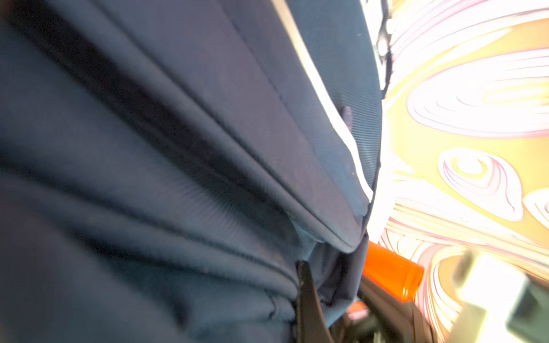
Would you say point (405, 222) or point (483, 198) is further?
point (405, 222)

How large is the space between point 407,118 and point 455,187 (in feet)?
0.888

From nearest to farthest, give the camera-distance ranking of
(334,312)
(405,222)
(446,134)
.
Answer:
(334,312) → (446,134) → (405,222)

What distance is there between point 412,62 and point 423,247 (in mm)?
591

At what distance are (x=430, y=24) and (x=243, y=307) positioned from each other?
530 millimetres

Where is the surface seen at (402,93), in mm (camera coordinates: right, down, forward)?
(322, -179, 489)

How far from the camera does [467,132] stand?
0.466 metres

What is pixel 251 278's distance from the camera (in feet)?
0.221

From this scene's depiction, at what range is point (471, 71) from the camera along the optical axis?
38.4 centimetres

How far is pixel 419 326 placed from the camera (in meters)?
0.146

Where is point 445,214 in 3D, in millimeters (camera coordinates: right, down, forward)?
(611, 155, 691)

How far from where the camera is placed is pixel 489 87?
384mm

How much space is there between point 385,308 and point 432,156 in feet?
1.904

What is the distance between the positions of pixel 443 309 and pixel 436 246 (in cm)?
18.3

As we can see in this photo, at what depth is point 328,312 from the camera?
5.26 inches

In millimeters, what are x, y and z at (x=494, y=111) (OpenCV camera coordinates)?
(464, -114, 407)

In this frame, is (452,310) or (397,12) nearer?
(397,12)

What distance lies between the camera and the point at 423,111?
0.491 m

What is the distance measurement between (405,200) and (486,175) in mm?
278

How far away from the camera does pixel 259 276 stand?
69 millimetres

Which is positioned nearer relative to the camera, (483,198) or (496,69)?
(496,69)

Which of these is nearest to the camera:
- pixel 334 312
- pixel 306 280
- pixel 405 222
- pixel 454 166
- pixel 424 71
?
pixel 306 280

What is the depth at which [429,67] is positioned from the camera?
0.418 m
